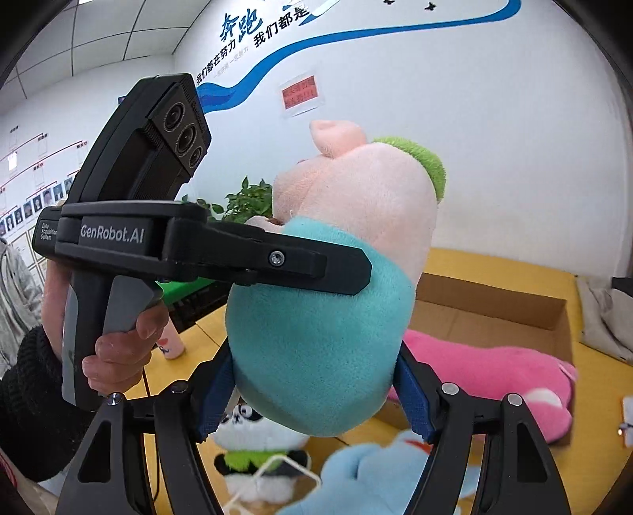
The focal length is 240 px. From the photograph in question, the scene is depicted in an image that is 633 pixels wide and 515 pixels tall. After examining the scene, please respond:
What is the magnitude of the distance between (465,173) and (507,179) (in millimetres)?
148

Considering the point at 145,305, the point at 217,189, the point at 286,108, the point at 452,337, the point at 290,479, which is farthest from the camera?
the point at 217,189

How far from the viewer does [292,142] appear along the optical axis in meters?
1.032

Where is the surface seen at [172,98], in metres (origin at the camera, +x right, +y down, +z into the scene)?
(-0.063, -0.079, 0.075)

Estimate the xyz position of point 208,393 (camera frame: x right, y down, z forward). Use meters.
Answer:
(-0.037, 0.043, 0.073)

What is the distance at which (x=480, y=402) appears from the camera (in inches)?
2.53

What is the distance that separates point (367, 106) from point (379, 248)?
89.1 centimetres

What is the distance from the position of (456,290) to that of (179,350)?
2.194ft

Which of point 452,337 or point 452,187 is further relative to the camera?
point 452,187

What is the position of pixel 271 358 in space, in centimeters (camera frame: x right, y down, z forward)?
(-1.7, 3.6, 9.5)

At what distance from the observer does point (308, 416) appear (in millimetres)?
95

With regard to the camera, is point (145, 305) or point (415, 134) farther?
point (415, 134)

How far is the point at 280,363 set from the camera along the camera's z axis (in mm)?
95

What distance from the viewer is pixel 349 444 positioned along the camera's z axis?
279 millimetres

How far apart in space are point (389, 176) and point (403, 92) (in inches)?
32.21

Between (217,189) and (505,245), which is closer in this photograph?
(505,245)

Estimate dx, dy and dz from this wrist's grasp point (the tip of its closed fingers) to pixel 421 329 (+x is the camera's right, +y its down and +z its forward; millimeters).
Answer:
(228, 83, 335)

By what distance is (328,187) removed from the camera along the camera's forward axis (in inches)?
4.11

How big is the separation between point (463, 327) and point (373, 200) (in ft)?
1.553

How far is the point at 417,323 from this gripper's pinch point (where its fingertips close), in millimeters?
425

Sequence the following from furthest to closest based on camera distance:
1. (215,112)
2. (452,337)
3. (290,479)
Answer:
1. (215,112)
2. (452,337)
3. (290,479)

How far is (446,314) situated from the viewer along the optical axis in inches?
19.16

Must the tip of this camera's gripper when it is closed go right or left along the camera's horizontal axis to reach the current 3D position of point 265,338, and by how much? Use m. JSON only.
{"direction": "left", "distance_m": 0.020}

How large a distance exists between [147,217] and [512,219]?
880 millimetres

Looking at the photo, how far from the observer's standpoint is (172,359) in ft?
1.672

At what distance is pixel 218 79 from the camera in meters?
1.122

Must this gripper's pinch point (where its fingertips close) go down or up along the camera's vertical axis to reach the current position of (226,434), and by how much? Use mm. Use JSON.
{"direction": "down", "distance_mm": 163}
